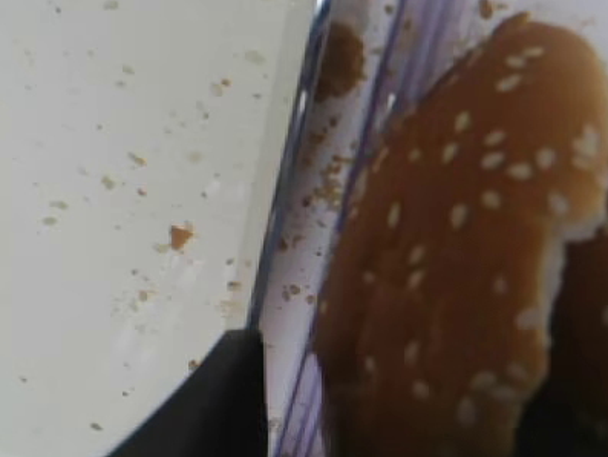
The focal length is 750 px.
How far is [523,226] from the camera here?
8.5 centimetres

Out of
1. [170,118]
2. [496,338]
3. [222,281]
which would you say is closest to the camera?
[496,338]

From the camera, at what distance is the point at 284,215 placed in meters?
0.182

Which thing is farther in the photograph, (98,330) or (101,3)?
(98,330)

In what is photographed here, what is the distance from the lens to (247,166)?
0.174m

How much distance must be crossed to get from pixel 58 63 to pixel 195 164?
37 millimetres

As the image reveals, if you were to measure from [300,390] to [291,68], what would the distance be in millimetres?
83

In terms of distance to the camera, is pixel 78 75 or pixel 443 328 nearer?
pixel 443 328

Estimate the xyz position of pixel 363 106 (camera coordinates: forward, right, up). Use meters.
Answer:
(0.164, 0.013, 0.027)

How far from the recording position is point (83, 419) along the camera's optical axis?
226mm

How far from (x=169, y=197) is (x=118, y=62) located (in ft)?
0.111

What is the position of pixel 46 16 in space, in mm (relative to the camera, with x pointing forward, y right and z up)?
(164, -55, 46)

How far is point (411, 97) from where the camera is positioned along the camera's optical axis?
0.526 ft

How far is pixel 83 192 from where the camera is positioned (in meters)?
0.186

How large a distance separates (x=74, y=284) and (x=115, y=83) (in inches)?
2.32

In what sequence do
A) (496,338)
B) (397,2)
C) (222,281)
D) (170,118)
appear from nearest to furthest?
(496,338) → (397,2) → (170,118) → (222,281)

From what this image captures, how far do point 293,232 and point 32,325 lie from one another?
0.259ft

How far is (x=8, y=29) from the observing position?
168 millimetres

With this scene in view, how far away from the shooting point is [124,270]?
0.641 feet

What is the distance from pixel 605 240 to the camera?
0.096 meters

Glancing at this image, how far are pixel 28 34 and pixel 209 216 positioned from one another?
57 mm

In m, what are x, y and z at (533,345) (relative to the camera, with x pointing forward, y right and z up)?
(0.083, 0.026, -0.013)
